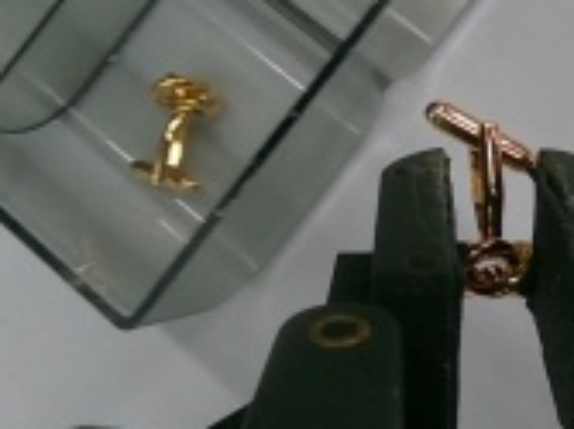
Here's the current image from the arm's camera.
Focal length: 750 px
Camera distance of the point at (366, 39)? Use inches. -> Somewhere near 4.9 inches.
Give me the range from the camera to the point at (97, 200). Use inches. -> 7.2 inches from the camera.
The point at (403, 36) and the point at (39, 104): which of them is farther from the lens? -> The more distant is the point at (39, 104).
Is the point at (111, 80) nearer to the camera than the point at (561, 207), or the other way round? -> The point at (561, 207), I think.
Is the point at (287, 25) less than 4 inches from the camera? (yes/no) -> no
